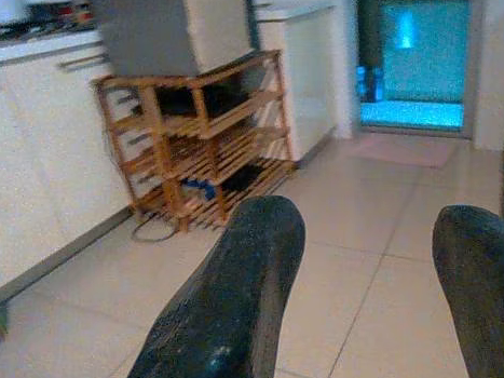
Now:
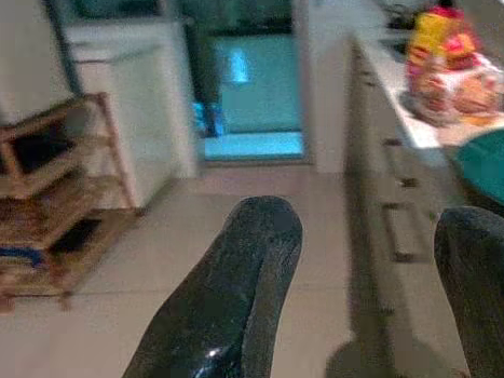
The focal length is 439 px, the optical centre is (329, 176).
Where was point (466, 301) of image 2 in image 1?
on the gripper
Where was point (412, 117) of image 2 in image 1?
out of view
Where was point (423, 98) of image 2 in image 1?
out of view
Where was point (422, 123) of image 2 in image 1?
out of view
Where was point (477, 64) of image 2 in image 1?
out of view
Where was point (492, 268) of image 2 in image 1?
on the gripper
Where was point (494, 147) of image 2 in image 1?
out of view
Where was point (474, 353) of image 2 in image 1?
on the gripper
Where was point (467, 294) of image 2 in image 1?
on the gripper
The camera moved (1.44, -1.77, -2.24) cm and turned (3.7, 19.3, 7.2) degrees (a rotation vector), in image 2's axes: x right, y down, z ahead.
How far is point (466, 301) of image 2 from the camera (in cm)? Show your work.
In image 1: it moves with the camera, so can't triangulate
Depth by eye: about 8.6 cm
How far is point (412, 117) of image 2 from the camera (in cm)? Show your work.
In image 1: out of view, so can't triangulate
Depth by eye: about 65.0 cm
